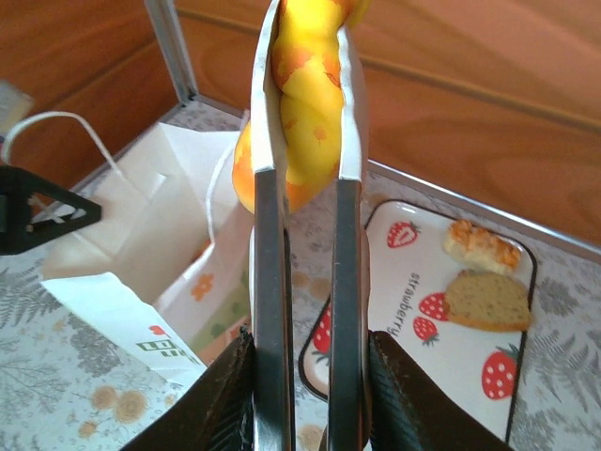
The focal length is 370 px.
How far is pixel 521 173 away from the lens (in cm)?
59.5

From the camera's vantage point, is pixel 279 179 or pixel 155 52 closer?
pixel 279 179

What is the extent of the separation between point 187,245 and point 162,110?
0.538 metres

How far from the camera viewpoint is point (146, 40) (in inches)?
30.20

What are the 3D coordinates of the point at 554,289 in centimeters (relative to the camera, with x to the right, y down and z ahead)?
(38.3, 9.2, 54.9)

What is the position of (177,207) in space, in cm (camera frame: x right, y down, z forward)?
(-15.0, -2.6, 44.3)

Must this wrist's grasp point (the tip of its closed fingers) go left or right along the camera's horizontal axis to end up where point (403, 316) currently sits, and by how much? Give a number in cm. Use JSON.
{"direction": "right", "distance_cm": 14.5}

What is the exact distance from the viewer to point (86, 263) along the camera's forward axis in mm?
335

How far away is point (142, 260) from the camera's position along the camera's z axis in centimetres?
40.3

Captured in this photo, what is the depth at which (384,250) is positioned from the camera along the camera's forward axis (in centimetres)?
59.6

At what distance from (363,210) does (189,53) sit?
544 millimetres

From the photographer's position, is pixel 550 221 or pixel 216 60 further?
pixel 216 60

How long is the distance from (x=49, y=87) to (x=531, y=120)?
0.797m

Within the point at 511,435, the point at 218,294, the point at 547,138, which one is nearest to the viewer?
the point at 218,294

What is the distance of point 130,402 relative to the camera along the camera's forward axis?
478 mm

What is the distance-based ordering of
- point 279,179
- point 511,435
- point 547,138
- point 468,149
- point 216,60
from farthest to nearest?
point 216,60
point 468,149
point 547,138
point 511,435
point 279,179

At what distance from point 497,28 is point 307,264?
0.419 m

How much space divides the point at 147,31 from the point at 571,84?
0.770 m

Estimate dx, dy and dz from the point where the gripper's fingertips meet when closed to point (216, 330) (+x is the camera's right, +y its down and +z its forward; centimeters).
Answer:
(-8.6, 6.7, 26.1)

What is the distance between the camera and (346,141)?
0.363 ft

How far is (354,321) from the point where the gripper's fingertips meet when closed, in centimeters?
1.7

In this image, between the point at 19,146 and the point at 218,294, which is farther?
the point at 19,146

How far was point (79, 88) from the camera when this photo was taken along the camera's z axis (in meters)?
0.687

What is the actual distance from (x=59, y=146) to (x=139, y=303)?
0.572 metres

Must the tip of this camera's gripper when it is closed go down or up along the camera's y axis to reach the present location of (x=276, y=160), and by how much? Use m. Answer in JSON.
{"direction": "up", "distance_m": 0.053}

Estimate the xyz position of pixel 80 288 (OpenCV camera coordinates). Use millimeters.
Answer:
(-180, 49, 294)

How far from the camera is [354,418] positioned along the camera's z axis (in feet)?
0.258
